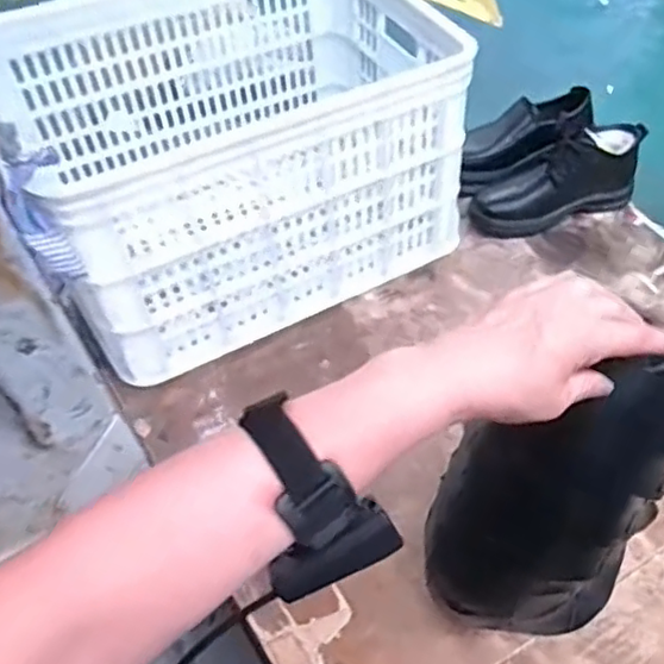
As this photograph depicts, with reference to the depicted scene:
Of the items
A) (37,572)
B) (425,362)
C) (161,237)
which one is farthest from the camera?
(161,237)

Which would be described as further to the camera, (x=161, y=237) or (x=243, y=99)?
(x=243, y=99)

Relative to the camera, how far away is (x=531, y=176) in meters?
1.09

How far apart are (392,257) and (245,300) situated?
0.22m

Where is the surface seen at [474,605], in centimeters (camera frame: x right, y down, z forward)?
(12.3, 23.6, 59.3)

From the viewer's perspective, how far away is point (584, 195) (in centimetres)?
106.5

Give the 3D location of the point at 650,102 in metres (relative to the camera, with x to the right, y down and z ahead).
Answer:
(1.078, -0.761, 2.431)

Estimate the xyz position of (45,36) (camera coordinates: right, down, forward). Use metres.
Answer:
(-0.319, -0.333, 0.964)

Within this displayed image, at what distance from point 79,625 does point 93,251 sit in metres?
0.56

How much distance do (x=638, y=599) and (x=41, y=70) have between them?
3.046 feet

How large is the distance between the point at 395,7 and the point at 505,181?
0.920ft

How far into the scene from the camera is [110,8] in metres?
0.98

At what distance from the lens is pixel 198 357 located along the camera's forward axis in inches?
38.19

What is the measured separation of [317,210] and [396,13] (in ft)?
0.94

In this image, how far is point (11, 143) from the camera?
74.1cm

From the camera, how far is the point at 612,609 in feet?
2.34

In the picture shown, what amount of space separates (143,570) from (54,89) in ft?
2.74

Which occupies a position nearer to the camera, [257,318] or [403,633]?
[403,633]

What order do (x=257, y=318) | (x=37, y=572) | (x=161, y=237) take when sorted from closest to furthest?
(x=37, y=572), (x=161, y=237), (x=257, y=318)

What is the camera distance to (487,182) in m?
1.12

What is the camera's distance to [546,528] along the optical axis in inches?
20.37

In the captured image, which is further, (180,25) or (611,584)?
(180,25)

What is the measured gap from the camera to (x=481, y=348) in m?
0.38
